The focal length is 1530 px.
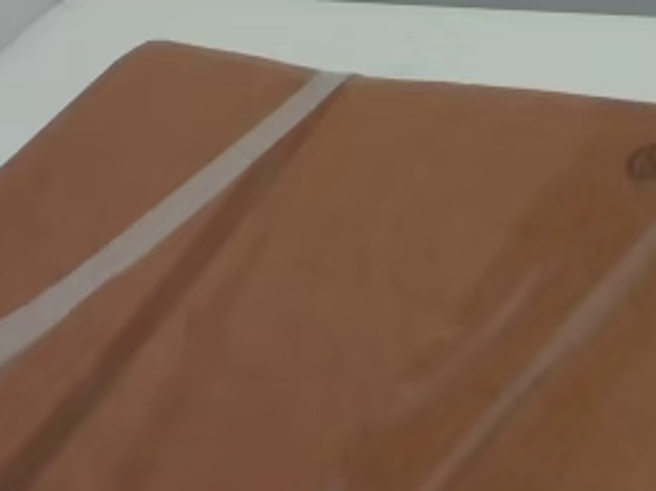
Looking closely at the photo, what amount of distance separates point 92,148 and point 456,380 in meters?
0.278

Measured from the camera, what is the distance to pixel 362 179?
55.0 cm

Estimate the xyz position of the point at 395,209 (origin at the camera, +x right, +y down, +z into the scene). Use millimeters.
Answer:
(23, -12, 527)

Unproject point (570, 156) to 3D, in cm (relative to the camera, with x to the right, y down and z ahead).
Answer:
(7.7, -2.9, 50.3)

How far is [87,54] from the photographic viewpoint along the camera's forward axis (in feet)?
2.834

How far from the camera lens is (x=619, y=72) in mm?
615

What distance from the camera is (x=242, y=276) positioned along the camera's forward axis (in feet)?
1.759

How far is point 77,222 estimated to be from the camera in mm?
625

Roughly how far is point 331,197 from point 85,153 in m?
0.165

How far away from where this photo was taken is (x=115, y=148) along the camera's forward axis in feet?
2.181

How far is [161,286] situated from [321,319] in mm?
82

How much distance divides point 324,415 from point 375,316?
0.041 metres

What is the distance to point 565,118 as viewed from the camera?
20.50 inches

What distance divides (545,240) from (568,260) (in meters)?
0.015

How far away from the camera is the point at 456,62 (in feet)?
2.201

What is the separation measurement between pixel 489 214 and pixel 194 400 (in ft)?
0.364

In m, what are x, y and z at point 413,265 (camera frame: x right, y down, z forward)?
(0.027, 0.006, 0.498)

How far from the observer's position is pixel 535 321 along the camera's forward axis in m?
0.450
